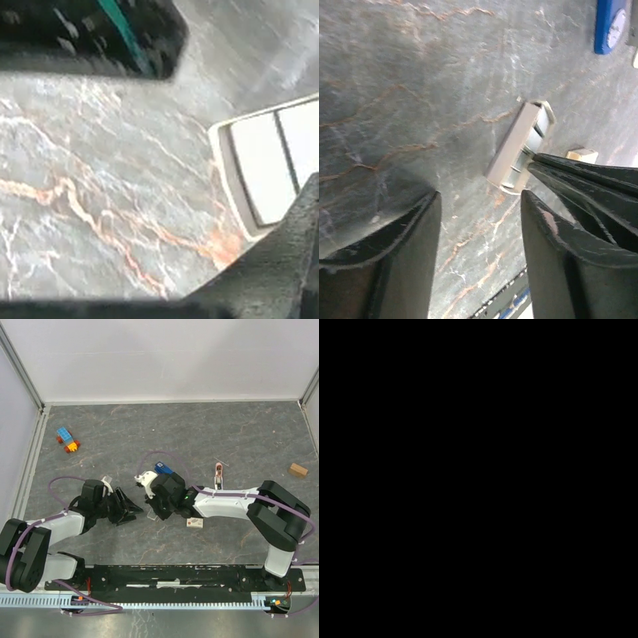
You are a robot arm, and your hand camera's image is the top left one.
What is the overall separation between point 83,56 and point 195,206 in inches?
2.86

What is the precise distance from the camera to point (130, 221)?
184mm

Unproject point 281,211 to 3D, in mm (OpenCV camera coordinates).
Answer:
(30, 13, 163)

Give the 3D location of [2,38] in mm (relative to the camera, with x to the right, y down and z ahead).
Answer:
(-23, -19, 108)

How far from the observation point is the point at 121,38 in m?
0.115

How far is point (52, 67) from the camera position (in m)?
0.112

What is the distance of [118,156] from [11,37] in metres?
0.076

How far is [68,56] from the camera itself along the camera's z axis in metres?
0.113

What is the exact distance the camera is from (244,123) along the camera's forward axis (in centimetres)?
16.2

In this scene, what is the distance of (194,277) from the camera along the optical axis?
0.598 feet

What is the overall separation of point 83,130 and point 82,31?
0.072 metres

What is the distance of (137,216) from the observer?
0.602ft

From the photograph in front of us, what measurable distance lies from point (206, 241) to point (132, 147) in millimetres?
31

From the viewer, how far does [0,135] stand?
19.2 cm

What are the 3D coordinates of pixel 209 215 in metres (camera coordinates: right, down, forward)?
(0.013, 0.015, 0.176)

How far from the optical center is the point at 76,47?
0.113 m
